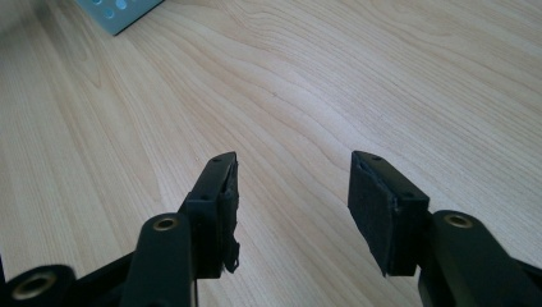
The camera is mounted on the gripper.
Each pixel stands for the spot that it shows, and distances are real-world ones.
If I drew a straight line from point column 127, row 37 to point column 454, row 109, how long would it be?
0.296 meters
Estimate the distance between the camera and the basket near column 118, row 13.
0.270 meters
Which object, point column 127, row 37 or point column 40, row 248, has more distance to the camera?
Point column 127, row 37
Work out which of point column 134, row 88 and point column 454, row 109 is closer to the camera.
Point column 454, row 109
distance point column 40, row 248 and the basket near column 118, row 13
0.219 meters
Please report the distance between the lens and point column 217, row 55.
0.240 meters
